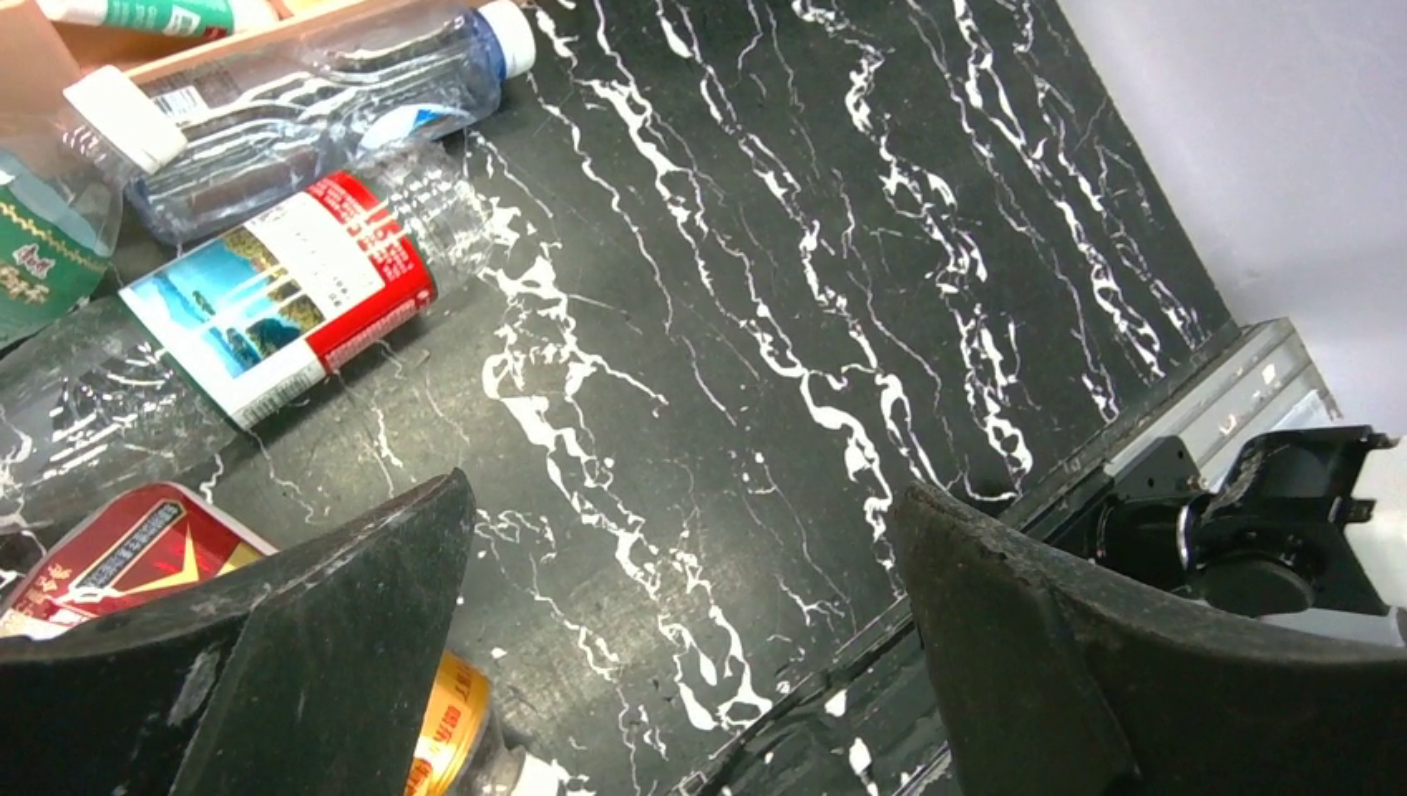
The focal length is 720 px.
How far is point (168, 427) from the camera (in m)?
0.278
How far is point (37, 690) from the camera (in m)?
0.052
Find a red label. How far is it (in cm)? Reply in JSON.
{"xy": [354, 330], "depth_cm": 27.2}
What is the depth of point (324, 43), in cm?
29.1
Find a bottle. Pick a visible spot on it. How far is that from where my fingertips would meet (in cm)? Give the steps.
Where the fingertips would meet: at (681, 495), depth: about 14.9 cm
Bottle: at (163, 368), depth: about 25.1 cm
Forward = object depth - fingertip depth = 25.1 - 14.9 = 10.2 cm
Right of the fingertips: about -18.4 cm
Down from the fingertips: about -3.1 cm
Total distance = sqrt(forward^2 + right^2 + down^2) = sqrt(10.2^2 + (-18.4)^2 + (-3.1)^2) = 21.3 cm
